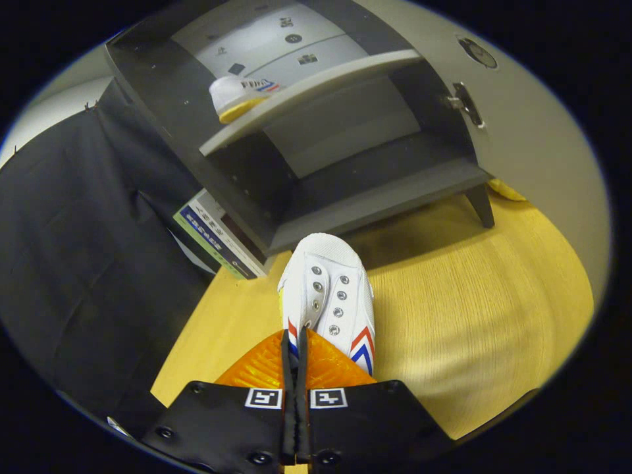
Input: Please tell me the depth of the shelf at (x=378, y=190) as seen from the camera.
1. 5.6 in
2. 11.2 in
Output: 2
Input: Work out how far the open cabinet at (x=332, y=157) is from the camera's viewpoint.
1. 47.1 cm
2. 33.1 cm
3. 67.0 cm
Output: 1
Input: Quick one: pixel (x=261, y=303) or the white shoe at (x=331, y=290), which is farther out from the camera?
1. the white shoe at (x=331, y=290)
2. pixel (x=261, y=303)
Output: 2
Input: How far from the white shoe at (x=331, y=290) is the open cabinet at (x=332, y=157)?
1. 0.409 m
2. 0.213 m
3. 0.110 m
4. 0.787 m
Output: 1
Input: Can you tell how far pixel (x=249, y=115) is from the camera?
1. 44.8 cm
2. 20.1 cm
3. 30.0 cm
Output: 2
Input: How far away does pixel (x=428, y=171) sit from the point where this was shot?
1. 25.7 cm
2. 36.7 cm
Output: 1
